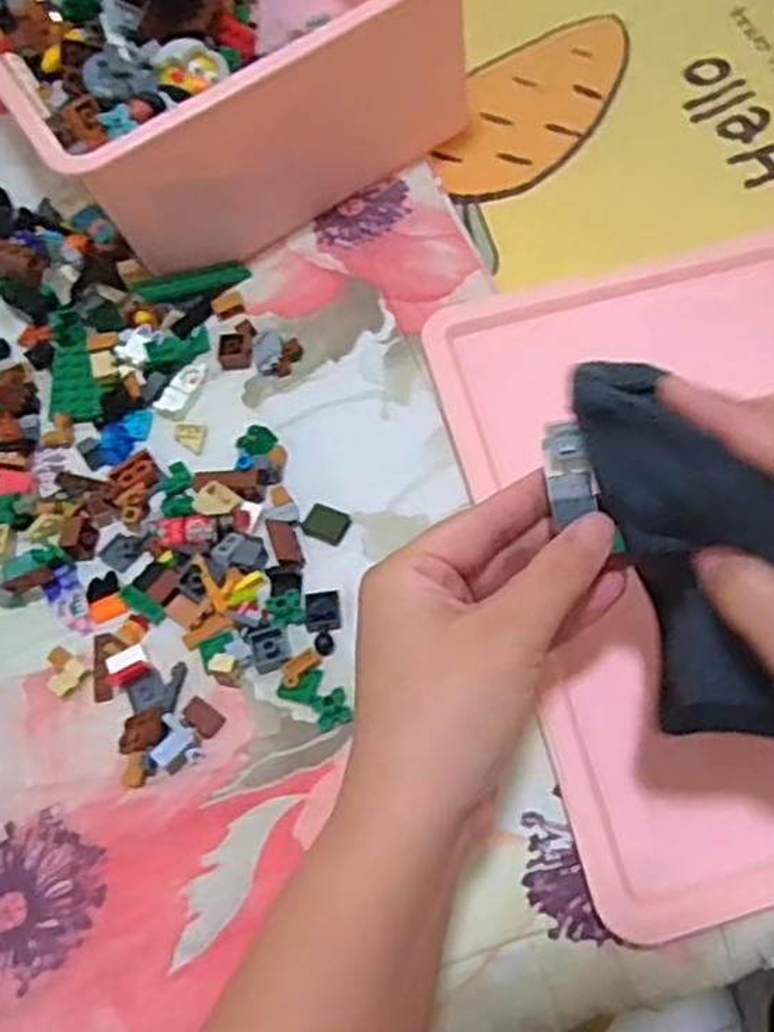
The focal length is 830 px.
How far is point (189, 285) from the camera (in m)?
0.464
